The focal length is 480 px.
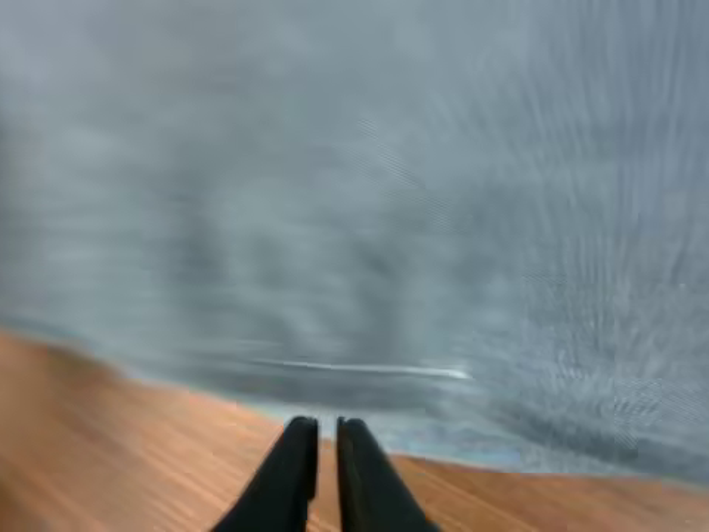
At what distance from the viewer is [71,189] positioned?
199 mm

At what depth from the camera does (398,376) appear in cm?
16.0

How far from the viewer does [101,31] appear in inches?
6.79

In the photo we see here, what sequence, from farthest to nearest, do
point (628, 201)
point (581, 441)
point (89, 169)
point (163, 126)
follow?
point (89, 169) > point (163, 126) > point (581, 441) > point (628, 201)

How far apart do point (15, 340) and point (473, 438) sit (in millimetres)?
238

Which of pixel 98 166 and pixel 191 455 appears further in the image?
pixel 191 455

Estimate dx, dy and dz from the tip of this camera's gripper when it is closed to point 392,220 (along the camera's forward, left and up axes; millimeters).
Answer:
(51, -17, 48)

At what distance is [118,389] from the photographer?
22.0 cm

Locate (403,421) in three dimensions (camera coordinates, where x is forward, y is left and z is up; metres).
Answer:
(0.164, -0.017, -0.053)

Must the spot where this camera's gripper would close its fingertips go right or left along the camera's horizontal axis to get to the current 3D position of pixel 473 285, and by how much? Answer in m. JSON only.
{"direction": "right", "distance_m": 0.040}

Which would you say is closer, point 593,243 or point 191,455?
point 593,243

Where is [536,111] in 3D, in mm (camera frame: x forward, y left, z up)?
(124, -46, 39)

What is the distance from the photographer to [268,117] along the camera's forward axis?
0.507ft

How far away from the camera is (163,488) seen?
0.737 feet

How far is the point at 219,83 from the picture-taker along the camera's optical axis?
6.23 inches

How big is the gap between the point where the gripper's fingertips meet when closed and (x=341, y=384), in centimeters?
7.5

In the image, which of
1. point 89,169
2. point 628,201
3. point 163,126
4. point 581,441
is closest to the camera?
point 628,201

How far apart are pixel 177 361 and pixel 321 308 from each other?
7.7 cm

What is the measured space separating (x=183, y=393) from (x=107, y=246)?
72 millimetres

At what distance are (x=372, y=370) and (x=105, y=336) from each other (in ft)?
0.433

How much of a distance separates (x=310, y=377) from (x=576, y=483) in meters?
0.090

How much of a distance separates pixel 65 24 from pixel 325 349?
0.526 ft

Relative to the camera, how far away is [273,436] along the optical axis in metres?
0.188

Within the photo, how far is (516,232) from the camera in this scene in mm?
132

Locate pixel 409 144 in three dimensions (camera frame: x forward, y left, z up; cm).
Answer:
(13.9, -1.6, 3.5)

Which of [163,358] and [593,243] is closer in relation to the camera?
[593,243]

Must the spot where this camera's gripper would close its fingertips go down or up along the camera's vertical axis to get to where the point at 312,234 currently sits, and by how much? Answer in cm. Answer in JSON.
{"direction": "up", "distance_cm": 4.5}
